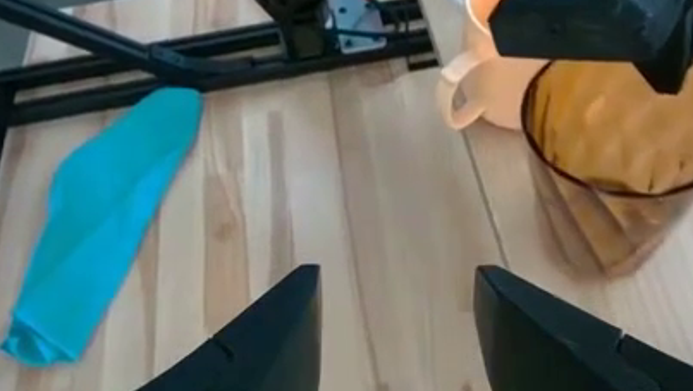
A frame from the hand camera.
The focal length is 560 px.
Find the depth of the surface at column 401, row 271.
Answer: 504 mm
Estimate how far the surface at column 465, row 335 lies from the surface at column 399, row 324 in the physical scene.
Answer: 56 mm
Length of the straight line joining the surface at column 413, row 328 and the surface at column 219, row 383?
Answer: 432 mm
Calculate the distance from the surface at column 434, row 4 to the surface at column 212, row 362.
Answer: 432 mm
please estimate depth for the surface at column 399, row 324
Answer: 481 mm
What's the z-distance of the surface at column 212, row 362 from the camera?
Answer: 67 mm
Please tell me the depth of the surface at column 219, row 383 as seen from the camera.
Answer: 62 mm
